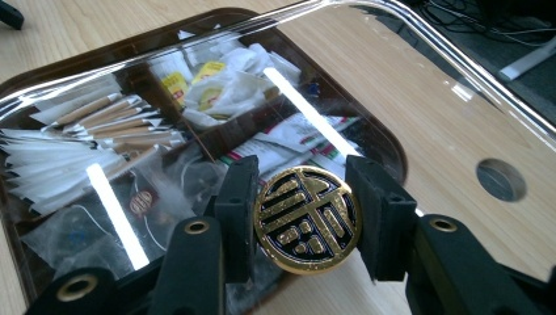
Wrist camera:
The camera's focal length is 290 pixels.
Prompt: The round medallion at (307, 222) less wide than 60 mm?
Response: Yes

Prompt: Camera-to-round medallion at (307, 222) range, in millimeters? Roughly is fine. Number only.
Response: 81

Prompt: So how far away from us is the lid in this picture, in millimeters? Roughly is fine. Number only.
Response: 274

